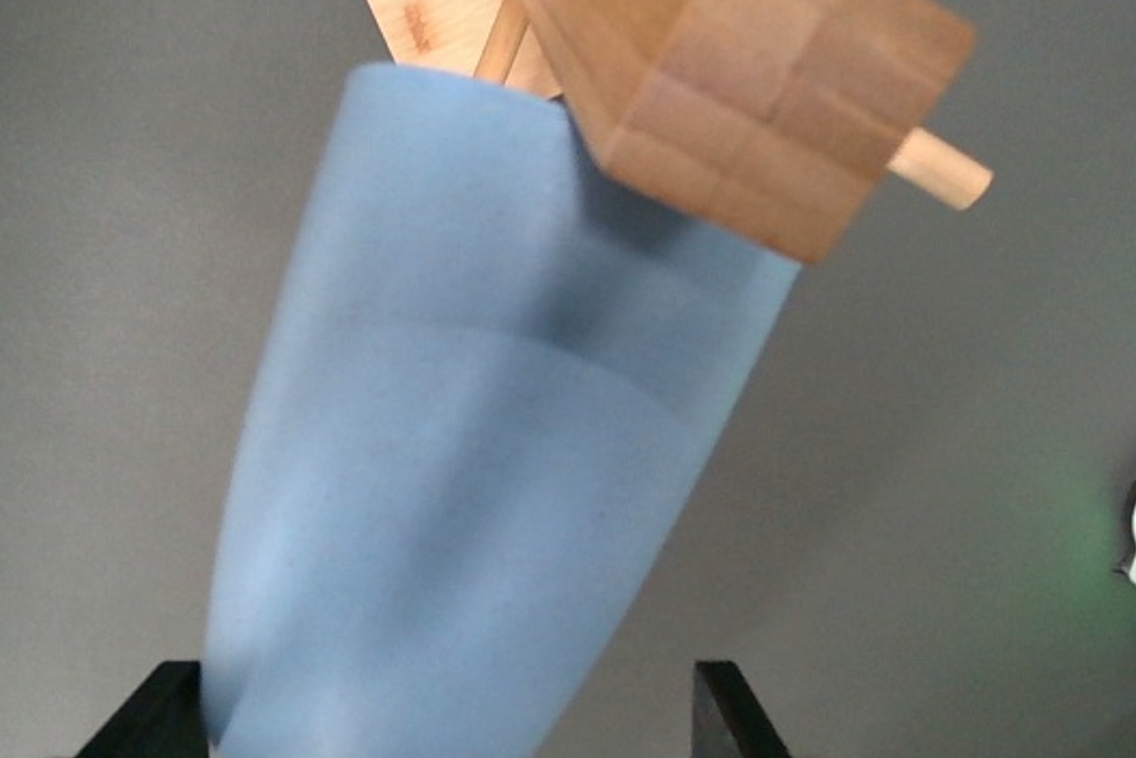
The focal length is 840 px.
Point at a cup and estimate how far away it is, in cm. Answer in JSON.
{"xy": [513, 345], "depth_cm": 10.6}
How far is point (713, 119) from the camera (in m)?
0.080
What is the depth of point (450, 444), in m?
0.110
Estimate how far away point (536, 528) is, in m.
0.114
